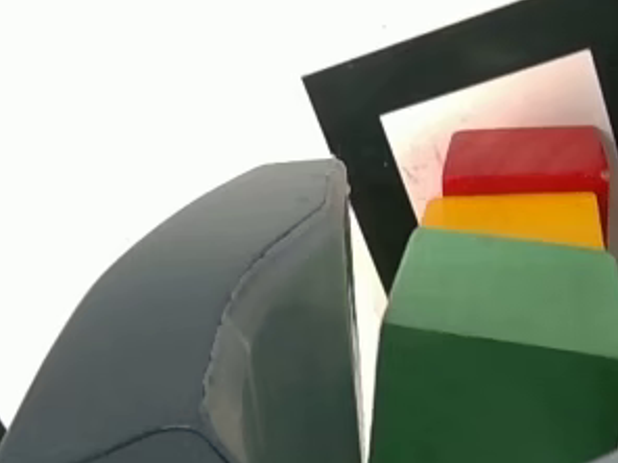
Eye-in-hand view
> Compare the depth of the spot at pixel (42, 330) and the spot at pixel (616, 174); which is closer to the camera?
the spot at pixel (616, 174)
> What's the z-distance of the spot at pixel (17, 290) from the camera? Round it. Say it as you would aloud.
thirty centimetres
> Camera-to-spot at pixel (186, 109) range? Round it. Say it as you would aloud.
twenty-five centimetres
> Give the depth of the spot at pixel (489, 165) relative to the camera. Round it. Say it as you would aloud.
twenty centimetres
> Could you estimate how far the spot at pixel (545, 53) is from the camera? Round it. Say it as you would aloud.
twenty-two centimetres
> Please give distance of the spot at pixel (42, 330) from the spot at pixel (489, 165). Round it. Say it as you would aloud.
eighteen centimetres
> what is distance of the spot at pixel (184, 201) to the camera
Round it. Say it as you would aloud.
twenty-seven centimetres
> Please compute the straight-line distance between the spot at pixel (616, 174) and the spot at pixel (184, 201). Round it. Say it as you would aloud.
thirteen centimetres
